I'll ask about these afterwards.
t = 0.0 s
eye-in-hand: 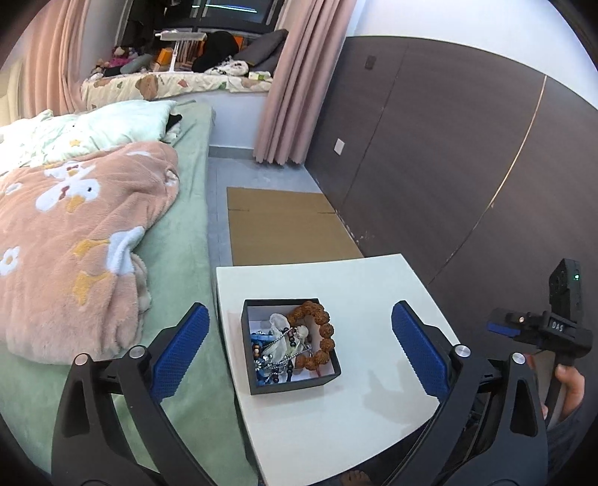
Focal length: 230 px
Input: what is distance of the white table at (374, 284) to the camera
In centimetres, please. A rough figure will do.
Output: 46 cm
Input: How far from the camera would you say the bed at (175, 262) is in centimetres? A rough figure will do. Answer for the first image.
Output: 37 cm
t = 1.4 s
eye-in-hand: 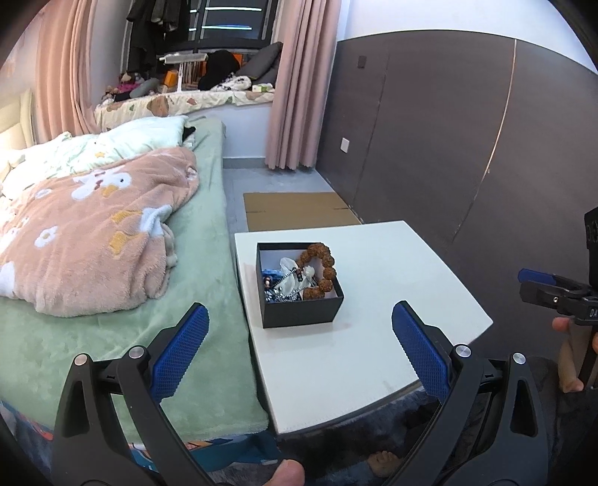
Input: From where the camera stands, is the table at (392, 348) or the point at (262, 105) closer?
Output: the table at (392, 348)
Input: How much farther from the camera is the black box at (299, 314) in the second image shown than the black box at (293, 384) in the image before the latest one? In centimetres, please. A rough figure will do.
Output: 6 cm
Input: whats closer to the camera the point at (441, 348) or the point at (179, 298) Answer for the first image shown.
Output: the point at (441, 348)
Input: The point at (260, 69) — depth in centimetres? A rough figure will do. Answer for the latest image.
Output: 156 cm
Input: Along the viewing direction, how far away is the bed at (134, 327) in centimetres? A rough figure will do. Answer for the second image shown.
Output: 26 cm
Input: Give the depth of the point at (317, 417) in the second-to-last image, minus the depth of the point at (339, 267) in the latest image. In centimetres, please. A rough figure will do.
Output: -19 cm
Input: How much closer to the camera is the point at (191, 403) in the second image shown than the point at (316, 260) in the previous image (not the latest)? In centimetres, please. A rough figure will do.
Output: 94 cm
